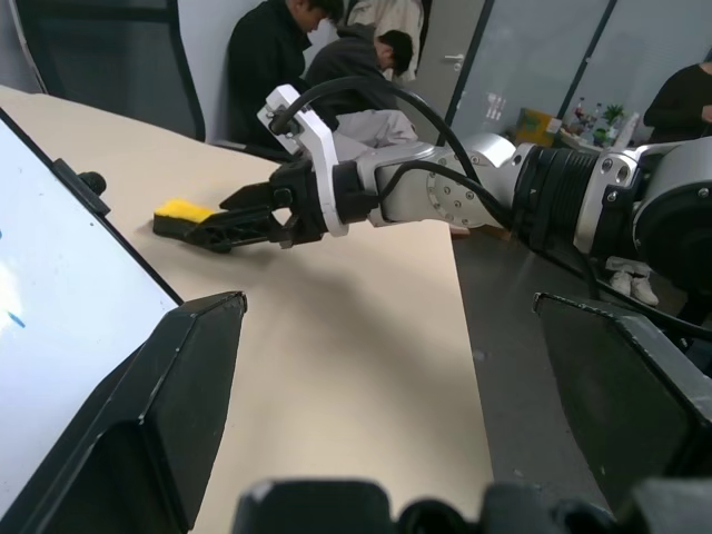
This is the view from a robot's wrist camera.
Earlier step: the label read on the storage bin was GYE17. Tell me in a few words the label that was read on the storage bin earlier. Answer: GYE17
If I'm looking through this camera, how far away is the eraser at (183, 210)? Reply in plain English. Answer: Around 41.1 cm.
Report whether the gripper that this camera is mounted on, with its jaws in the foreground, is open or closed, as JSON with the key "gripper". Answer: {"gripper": "open"}
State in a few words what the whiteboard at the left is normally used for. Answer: writing and drawing with markers
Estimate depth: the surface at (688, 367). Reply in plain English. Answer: The depth is 6.6 cm.
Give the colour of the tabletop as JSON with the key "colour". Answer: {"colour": "beige"}
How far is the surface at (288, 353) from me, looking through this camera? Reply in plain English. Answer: 33.0 cm, roughly.
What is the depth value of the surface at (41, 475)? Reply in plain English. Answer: About 5.4 cm.
